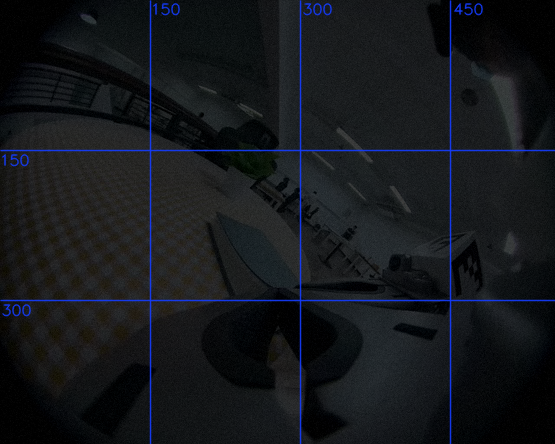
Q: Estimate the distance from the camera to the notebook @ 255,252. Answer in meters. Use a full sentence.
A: By my estimate, the notebook @ 255,252 is 0.24 m from the camera.
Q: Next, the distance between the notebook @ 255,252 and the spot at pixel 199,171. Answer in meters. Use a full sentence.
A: The vector from the notebook @ 255,252 to the spot at pixel 199,171 has a length of 0.43 m.
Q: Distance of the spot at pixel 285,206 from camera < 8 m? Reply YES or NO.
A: YES
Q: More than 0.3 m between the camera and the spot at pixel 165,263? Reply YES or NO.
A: NO
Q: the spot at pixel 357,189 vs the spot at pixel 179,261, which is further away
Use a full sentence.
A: Of the spot at pixel 357,189 and the spot at pixel 179,261, the one with the larger depth is the spot at pixel 357,189.
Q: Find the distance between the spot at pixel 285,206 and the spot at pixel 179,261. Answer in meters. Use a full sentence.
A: As the crow flies, the spot at pixel 285,206 to the spot at pixel 179,261 is 3.31 m.
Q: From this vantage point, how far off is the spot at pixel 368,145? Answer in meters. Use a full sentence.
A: The depth of the spot at pixel 368,145 is 3.23 m.
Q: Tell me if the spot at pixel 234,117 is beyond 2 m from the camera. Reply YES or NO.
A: YES
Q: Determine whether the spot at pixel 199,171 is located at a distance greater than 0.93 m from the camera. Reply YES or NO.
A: NO
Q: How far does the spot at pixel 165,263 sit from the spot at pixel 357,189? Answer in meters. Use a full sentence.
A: As the crow flies, the spot at pixel 357,189 to the spot at pixel 165,263 is 6.65 m.
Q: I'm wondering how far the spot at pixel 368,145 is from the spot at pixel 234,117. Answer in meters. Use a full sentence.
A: The straight-line distance between the spot at pixel 234,117 and the spot at pixel 368,145 is 5.04 m.
